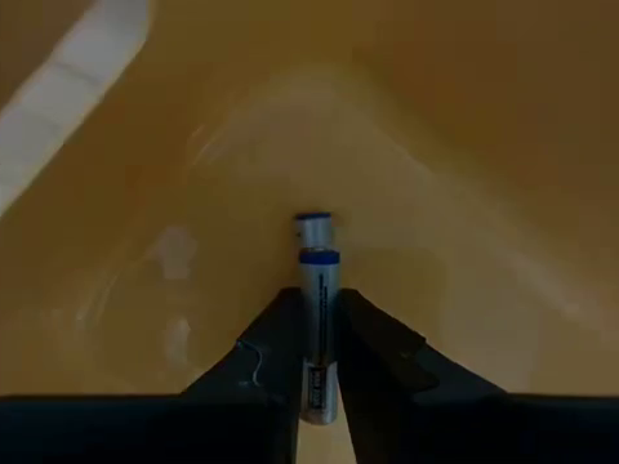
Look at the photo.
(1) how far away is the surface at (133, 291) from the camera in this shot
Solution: That's 4 inches.
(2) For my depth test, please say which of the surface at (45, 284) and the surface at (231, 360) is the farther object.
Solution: That's the surface at (45, 284).
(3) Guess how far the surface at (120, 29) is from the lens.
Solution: Estimated at 5 inches.
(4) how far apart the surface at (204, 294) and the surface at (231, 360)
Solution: About 2 inches.
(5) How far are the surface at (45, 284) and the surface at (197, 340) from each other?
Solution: Straight line: 2 inches.
